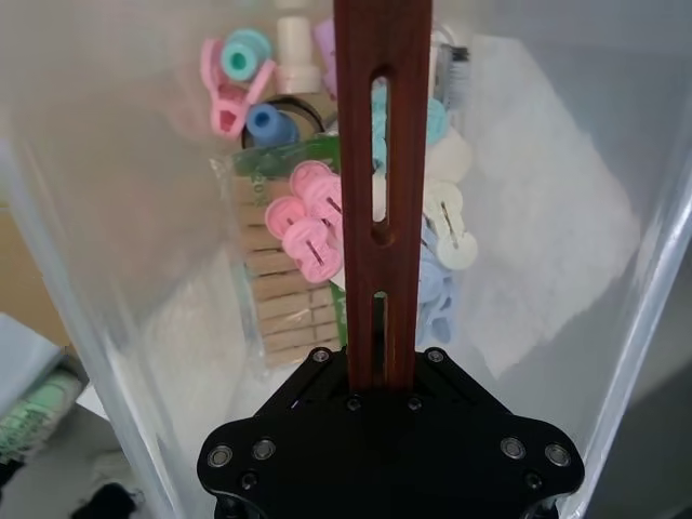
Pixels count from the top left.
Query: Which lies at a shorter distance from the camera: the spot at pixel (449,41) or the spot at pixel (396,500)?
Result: The spot at pixel (396,500).
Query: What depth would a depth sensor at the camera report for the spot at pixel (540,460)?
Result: 10.6 centimetres.
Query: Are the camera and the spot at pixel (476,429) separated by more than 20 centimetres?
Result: No.
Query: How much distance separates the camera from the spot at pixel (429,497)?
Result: 9.7 centimetres.
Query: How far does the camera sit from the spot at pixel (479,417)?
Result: 11.8 centimetres.
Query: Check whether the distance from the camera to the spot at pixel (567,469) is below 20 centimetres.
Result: Yes.
